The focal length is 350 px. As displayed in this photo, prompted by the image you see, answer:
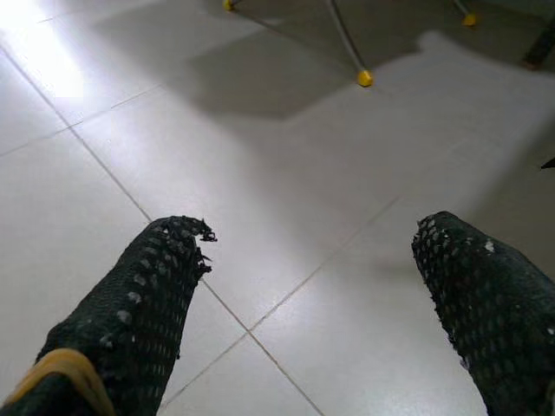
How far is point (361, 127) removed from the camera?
75.7 cm

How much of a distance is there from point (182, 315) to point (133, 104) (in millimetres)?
844

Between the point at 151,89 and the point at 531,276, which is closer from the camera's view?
the point at 531,276

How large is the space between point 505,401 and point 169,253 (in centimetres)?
7.2

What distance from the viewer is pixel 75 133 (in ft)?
2.512

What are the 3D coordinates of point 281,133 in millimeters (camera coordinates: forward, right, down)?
(751, 4, -153)

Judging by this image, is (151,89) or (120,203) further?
(151,89)

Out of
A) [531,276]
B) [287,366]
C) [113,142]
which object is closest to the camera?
[531,276]

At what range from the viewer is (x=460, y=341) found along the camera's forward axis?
0.079 metres

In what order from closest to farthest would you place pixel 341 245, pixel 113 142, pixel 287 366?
pixel 287 366
pixel 341 245
pixel 113 142

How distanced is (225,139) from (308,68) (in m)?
0.322

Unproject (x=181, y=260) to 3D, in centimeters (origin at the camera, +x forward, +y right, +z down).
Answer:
(8.4, -2.3, 1.3)

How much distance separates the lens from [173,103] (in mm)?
819

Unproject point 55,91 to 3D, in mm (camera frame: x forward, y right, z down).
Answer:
(852, -540, -274)

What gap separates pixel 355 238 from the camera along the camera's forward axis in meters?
0.584

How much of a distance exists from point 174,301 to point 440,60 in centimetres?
102.6

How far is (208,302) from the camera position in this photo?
0.533 metres

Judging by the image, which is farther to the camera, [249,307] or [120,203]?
[120,203]

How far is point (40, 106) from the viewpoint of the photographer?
81.9 centimetres

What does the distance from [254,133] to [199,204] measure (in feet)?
0.690

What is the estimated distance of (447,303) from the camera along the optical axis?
8.3cm

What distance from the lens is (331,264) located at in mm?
562

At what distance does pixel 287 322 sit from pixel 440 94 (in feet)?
2.079
